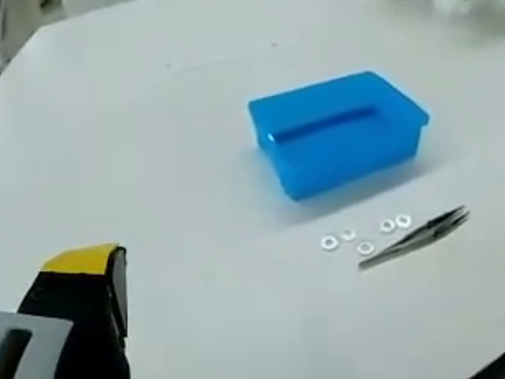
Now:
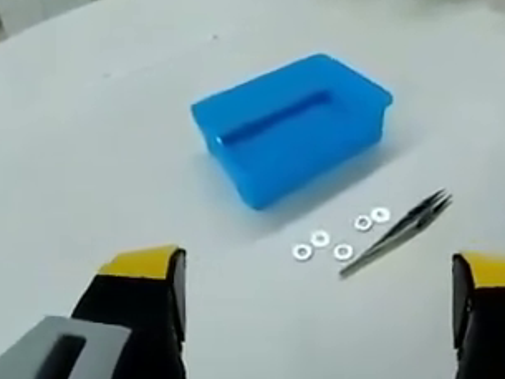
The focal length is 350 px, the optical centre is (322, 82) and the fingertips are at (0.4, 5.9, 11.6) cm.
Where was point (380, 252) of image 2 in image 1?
[398, 252]
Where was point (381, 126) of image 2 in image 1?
[417, 143]
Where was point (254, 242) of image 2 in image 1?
[288, 229]
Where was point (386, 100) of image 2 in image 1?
[423, 120]
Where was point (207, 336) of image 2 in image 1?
[233, 309]
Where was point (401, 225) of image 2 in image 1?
[419, 232]
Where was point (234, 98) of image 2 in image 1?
[286, 101]
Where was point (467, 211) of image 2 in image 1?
[482, 228]
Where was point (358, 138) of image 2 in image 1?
[395, 151]
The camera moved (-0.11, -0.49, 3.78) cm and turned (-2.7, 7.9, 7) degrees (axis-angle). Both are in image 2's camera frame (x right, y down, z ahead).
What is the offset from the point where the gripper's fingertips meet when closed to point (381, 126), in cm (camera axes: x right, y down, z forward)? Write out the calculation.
Same point in image 1: (417, 143)
Lens distortion: too large to triangulate
Depth by eye ≈ 35.3 cm
Right of the camera ≈ 6.1 cm
Down from the camera ≈ 4.5 cm
Offset = (right, down, depth) - fingertips = (6.1, 4.5, 35.3) - (0.4, 5.9, 11.6) = (5.7, -1.4, 23.7) cm
If I closed now, would that point be between the fingertips? no
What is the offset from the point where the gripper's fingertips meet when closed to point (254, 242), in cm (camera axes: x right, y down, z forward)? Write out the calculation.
Same point in image 1: (288, 229)
Lens distortion: too large to triangulate
Depth by eye ≈ 26.5 cm
Right of the camera ≈ -5.7 cm
Down from the camera ≈ 13.3 cm
Offset = (right, down, depth) - fingertips = (-5.7, 13.3, 26.5) - (0.4, 5.9, 11.6) = (-6.1, 7.4, 14.9) cm
If I closed now, would that point be between the fingertips? no
